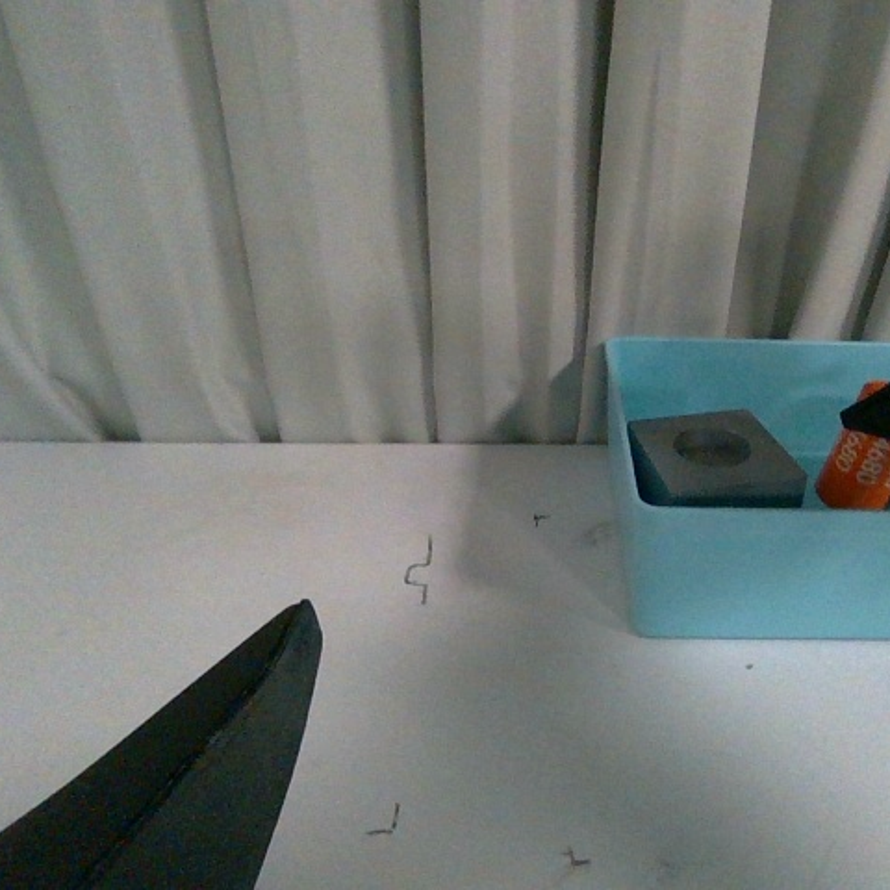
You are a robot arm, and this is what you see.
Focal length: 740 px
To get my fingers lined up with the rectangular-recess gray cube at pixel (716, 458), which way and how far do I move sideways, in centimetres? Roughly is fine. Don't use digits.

eleven centimetres right

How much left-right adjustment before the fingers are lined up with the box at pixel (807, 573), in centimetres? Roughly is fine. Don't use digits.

fourteen centimetres right

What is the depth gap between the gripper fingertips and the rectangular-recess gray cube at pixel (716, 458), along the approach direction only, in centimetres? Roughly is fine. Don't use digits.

thirty-four centimetres

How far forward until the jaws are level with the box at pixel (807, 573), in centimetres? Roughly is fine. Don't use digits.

twenty-five centimetres

